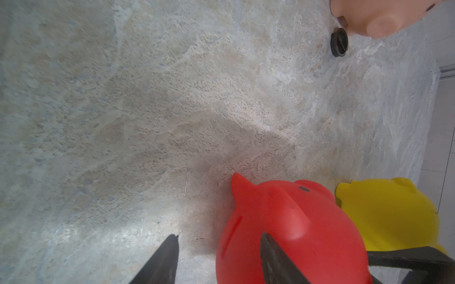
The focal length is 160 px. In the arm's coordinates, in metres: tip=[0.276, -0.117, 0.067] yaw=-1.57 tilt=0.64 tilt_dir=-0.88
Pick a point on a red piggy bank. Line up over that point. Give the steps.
Red piggy bank: pixel (315, 253)
Where the gripper would land: (190, 205)
Error right in the image ≈ 0.044 m
Error up in the image ≈ -0.006 m
Image right, in the arm's axes = (cos(yaw), sin(yaw)) = (cos(-1.57), sin(-1.57)) = (0.001, -1.000)
Image up, in the arm's axes = (-sin(yaw), cos(yaw)) = (1.000, 0.001)
Move = error right · image right + error up · image up = 0.044 · (0.001, -1.000) + (-0.006) · (1.000, 0.001) = (-0.006, -0.044) m
Goal = tip + move = (0.276, -0.117) + (-0.006, -0.044) = (0.270, -0.161) m
Distance to move = √((-0.006)² + (-0.044)²) = 0.044 m
Lined up before moving (within 0.02 m)? 0.044 ≥ 0.02, so no
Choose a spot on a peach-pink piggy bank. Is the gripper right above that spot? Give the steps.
Peach-pink piggy bank: pixel (375, 18)
Where the gripper would land: (190, 205)
Error right in the image ≈ 0.207 m
Error up in the image ≈ 0.184 m
Image right, in the arm's axes = (cos(yaw), sin(yaw)) = (cos(-1.57), sin(-1.57)) = (0.001, -1.000)
Image up, in the arm's axes = (-sin(yaw), cos(yaw)) = (1.000, 0.001)
Move = error right · image right + error up · image up = 0.207 · (0.001, -1.000) + 0.184 · (1.000, 0.001) = (0.184, -0.207) m
Goal = tip + move = (0.276, -0.117) + (0.184, -0.207) = (0.460, -0.324) m
Distance to move = √(0.184² + (-0.207)²) = 0.277 m
Lined up (within 0.02 m)? 0.277 ≥ 0.02, so no
